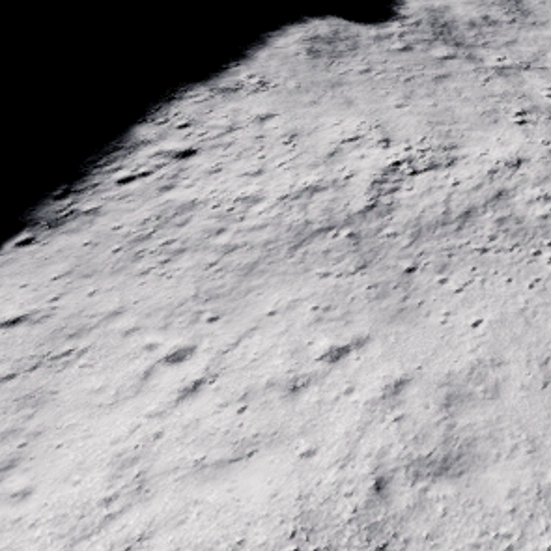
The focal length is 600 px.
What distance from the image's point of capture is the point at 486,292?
14744 millimetres

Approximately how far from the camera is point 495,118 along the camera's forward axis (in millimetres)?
23060

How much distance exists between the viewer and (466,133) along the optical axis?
2178 cm

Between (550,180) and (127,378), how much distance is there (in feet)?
48.4

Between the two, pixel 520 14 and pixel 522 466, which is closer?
pixel 522 466

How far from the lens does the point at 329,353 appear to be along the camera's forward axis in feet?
43.2

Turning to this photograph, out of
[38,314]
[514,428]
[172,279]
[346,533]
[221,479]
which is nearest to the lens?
[346,533]

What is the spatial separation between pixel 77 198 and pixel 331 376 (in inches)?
375

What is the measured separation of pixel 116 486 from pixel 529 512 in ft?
23.3

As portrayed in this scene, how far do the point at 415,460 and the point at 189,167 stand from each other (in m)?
11.8

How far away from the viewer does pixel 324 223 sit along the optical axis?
55.8 feet

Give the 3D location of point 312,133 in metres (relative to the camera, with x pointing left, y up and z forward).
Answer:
(-1.29, 5.03, 21.10)

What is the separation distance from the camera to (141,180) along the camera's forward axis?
18346 mm

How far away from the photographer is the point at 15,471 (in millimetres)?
10715

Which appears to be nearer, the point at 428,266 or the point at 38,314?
the point at 38,314

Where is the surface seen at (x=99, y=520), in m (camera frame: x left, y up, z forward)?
(2.96, -4.10, 10.03)

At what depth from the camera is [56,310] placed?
14027mm

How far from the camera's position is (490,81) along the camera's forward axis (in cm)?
2638

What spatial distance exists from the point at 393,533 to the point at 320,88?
59.9 ft

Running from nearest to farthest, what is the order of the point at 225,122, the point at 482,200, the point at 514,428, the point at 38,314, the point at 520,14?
the point at 514,428 < the point at 38,314 < the point at 482,200 < the point at 225,122 < the point at 520,14

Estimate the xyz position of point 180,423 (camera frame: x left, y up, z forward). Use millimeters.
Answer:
(1868, -2864, 11634)

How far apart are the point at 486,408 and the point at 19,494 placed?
886 centimetres

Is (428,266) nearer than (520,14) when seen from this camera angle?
Yes
